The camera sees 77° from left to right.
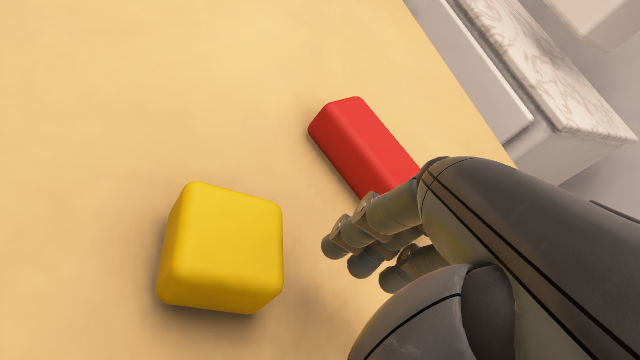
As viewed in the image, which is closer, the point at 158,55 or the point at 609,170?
the point at 158,55

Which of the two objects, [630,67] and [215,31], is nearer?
[215,31]

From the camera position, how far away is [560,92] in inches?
43.77

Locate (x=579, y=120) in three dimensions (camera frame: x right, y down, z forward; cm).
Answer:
(67.0, -15.4, 104.5)

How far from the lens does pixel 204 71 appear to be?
0.333 m

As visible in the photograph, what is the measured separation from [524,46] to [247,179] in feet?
3.919

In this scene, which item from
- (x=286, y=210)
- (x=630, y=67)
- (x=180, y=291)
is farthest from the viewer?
(x=630, y=67)

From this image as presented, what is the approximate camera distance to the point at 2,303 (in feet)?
0.575

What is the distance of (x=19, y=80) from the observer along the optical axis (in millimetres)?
239

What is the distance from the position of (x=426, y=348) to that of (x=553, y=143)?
1157 millimetres

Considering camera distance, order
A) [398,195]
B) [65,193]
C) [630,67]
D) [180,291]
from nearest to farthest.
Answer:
[398,195], [180,291], [65,193], [630,67]

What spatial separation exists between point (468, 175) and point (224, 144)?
0.217m

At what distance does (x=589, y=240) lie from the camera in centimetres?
7.2

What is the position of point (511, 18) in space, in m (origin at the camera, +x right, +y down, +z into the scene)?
(0.640, -0.540, 1.352)

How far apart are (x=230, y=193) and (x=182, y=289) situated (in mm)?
57

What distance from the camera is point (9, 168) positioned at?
0.683ft

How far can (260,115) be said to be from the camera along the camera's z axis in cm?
34.0

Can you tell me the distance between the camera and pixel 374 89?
47.8cm

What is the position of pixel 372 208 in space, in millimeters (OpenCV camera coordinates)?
(23, 13, 181)

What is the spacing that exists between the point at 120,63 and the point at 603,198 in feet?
5.910

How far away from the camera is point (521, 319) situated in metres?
0.073

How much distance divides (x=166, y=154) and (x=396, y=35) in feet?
1.521
